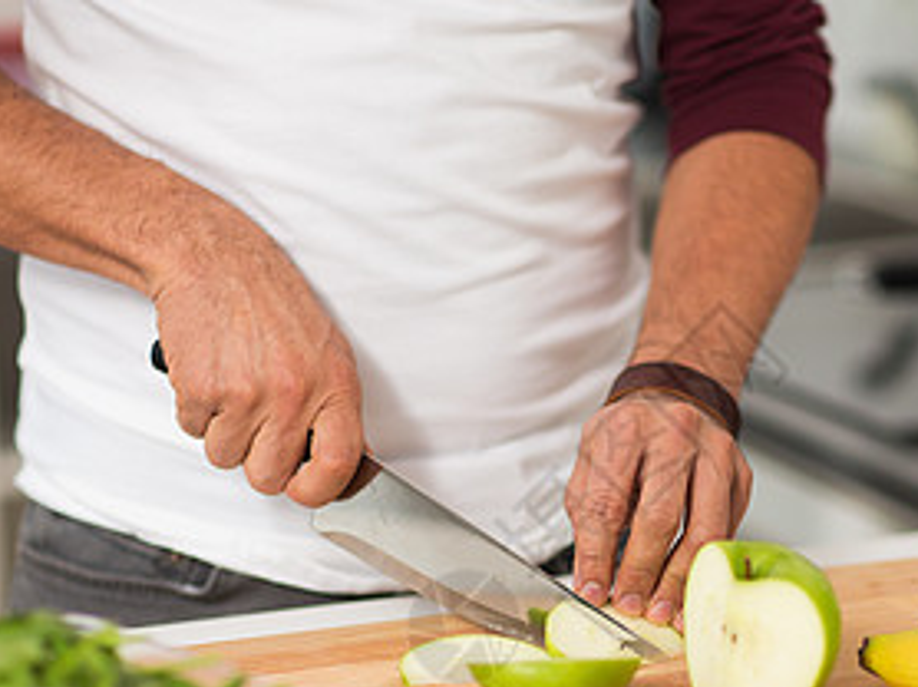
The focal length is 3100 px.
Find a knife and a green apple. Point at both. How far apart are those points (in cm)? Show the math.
Knife: pixel (447, 553), depth ~ 140.9 cm
Green apple: pixel (757, 632), depth ~ 129.2 cm
Gap in the image plane ~ 13.8 cm
Depth gap = 140.9 - 129.2 = 11.7 cm
Straight-line distance = sqrt(gap in the image plane**2 + depth gap**2) = sqrt(13.8**2 + 11.7**2) = 18.1 cm
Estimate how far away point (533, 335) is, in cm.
154.7
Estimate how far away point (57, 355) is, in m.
1.542
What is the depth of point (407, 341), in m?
1.516
